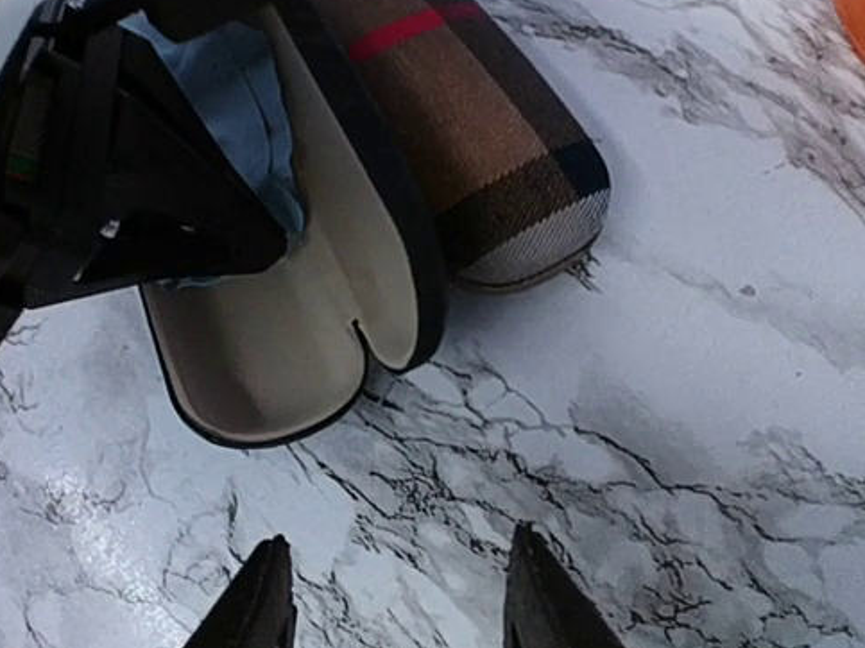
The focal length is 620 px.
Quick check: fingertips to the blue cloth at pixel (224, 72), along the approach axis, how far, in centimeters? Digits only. 17.5
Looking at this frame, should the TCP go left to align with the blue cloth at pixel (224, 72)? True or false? True.
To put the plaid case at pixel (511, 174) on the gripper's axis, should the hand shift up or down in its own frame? up
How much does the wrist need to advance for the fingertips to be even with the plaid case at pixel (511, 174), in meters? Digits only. 0.104
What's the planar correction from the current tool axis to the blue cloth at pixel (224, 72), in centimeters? left 6.5, up 5.2
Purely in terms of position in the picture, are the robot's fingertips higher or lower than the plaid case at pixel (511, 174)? Lower.
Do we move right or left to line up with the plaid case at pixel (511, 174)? right
